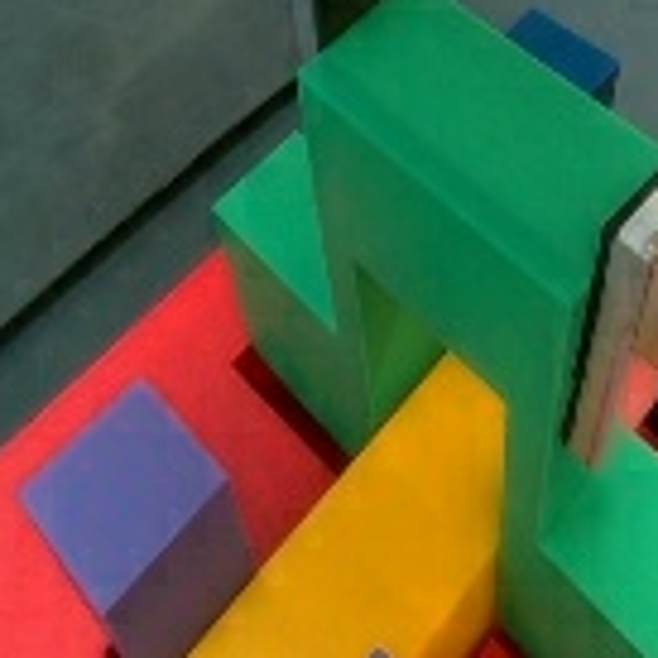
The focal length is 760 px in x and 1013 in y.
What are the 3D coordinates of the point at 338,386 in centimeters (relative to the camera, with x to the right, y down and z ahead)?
(0.3, 1.1, 19.4)

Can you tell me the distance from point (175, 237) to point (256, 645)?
218 millimetres

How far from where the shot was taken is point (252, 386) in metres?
0.231

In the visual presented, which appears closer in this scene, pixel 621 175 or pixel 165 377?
pixel 621 175

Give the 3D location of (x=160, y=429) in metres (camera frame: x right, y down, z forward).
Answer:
(-0.033, 0.015, 0.154)

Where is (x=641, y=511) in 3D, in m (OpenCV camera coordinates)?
(0.064, 0.028, 0.145)

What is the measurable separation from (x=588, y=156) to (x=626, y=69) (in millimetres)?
294

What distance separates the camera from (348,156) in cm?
13.5

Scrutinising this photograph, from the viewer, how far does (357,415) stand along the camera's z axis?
193 millimetres

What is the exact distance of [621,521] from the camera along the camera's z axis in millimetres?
145

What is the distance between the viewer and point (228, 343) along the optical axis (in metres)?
0.241

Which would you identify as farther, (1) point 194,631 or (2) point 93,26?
(2) point 93,26

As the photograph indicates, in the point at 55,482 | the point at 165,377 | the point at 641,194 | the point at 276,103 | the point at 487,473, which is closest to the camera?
the point at 641,194

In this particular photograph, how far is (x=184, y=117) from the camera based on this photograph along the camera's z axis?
0.364 metres

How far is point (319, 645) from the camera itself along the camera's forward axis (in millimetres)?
154

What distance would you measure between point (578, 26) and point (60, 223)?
0.269m

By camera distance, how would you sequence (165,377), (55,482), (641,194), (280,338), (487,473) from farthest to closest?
(165,377) > (280,338) > (487,473) > (55,482) > (641,194)

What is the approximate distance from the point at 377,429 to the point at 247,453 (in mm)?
46

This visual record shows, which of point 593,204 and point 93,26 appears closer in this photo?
point 593,204

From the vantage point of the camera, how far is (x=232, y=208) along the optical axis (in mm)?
204

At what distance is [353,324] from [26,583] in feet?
0.350

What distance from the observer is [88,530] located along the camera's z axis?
0.144 meters

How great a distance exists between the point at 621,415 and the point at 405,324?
0.225 feet
